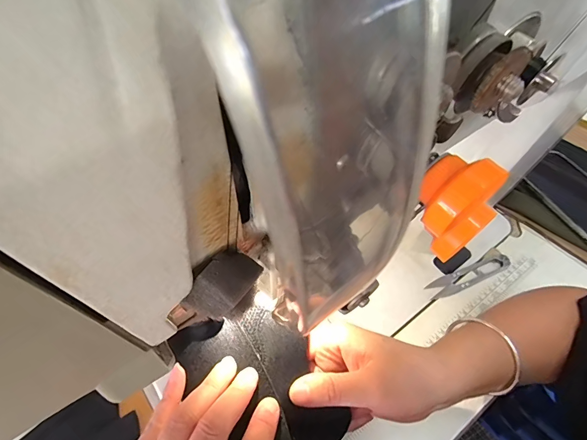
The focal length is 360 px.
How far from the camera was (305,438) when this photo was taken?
0.809 feet

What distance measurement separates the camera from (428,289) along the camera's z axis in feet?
1.522

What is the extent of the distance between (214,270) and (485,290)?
44.1 cm

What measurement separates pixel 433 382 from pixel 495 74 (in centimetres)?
21.6

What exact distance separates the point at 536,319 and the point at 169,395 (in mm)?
323

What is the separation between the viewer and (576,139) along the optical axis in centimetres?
60.0

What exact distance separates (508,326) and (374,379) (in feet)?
0.587

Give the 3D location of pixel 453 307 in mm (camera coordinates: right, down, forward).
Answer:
(199, 108, 444)

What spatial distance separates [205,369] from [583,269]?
1.608 feet

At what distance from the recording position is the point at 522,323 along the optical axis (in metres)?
0.333

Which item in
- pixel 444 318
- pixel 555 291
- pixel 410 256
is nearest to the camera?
pixel 555 291

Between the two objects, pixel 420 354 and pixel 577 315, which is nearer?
pixel 420 354

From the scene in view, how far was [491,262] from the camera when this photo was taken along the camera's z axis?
0.477 m

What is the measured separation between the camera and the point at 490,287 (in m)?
0.458

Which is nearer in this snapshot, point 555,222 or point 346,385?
point 346,385

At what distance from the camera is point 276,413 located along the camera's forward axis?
0.226 metres

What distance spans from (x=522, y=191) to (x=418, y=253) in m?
0.193

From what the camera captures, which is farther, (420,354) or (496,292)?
(496,292)

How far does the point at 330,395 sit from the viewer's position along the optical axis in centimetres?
23.0

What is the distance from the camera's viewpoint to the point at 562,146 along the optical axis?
1.857 ft

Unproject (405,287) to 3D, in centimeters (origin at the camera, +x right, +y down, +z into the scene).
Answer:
(14.8, 9.0, 47.3)

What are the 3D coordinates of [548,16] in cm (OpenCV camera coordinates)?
(12.8, -10.2, 18.2)

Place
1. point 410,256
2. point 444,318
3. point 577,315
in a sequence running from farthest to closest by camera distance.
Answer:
point 410,256
point 444,318
point 577,315
